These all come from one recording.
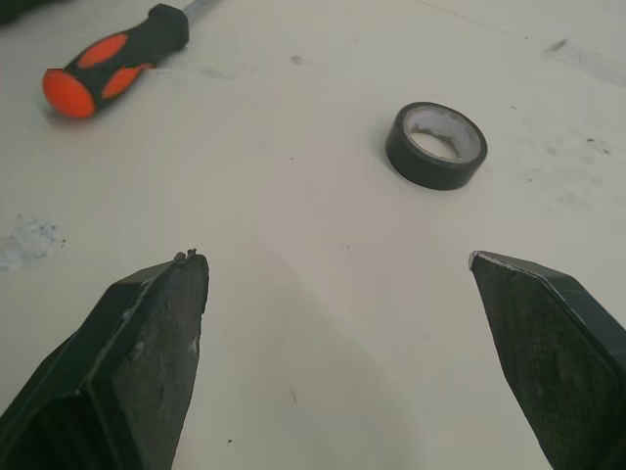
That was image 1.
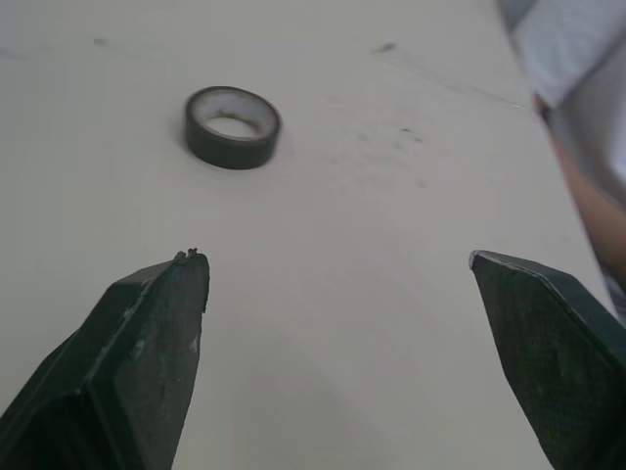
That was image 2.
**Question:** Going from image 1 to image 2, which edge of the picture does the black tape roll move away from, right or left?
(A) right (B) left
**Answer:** (A)

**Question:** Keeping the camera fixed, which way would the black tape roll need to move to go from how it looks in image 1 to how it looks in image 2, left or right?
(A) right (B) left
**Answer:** (B)

